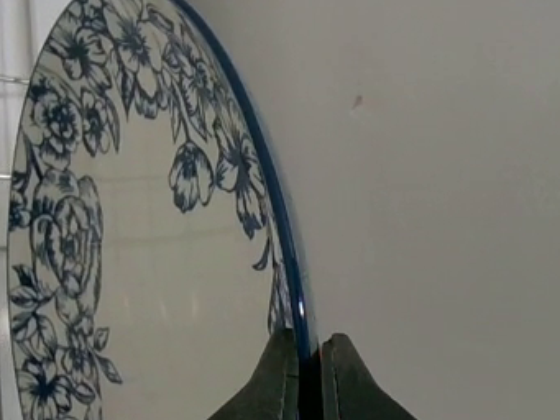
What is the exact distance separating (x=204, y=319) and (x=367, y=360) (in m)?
0.198

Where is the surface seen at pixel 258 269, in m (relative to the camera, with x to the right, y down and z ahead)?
(-0.005, 0.016, 0.170)

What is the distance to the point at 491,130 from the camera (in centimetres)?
30.1

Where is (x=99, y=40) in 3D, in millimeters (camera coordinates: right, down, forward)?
(-56, -53, 208)

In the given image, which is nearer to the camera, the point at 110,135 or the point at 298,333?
the point at 298,333

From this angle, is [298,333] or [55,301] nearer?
[298,333]

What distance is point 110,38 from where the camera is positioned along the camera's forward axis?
20.4cm

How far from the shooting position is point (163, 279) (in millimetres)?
202

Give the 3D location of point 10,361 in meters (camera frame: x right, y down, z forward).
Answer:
(-0.147, 0.083, 0.357)

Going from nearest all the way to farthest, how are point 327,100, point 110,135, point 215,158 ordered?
point 215,158
point 110,135
point 327,100

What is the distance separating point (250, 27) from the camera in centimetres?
43.7

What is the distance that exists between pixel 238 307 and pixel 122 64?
0.275ft

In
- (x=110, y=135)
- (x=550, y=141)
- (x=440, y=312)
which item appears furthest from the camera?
(x=440, y=312)

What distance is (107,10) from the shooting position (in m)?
0.202

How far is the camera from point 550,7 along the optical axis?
279 mm

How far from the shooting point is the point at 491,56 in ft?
0.987

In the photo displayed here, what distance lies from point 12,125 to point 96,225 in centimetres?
18.7

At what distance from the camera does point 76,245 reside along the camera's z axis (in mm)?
232

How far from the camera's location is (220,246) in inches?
7.16

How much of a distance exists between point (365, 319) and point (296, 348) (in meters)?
0.243

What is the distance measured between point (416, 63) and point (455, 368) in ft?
0.518

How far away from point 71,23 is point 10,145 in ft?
0.603
